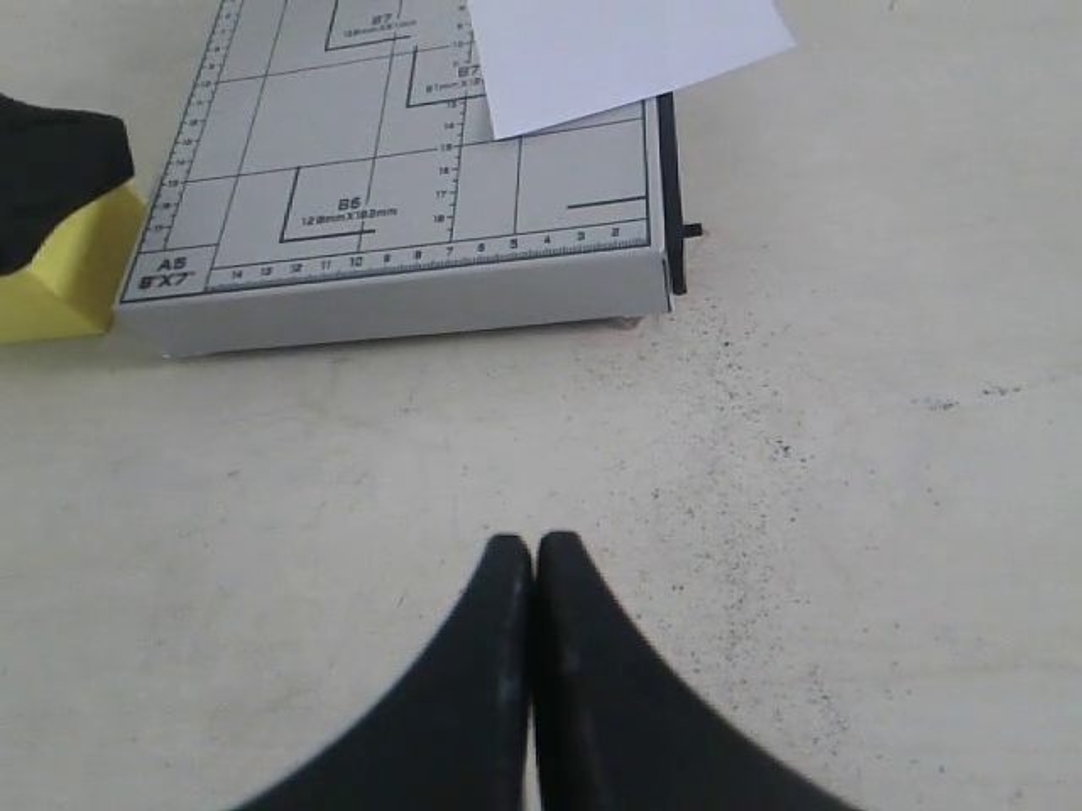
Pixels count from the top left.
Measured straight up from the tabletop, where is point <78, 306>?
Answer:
Its height is 1.8 centimetres.
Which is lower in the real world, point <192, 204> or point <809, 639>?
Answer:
It's point <809, 639>.
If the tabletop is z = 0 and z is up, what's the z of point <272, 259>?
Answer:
It's 3.8 centimetres up.
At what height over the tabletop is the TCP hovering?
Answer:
The tips are 10.8 centimetres up.
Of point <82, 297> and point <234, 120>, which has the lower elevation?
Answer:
It's point <82, 297>.
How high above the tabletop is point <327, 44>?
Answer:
It's 3.8 centimetres up.
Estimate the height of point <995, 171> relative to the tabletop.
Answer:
It's 0.0 centimetres up.
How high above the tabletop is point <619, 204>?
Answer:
It's 3.7 centimetres up.
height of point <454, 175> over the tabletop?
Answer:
Its height is 3.7 centimetres.
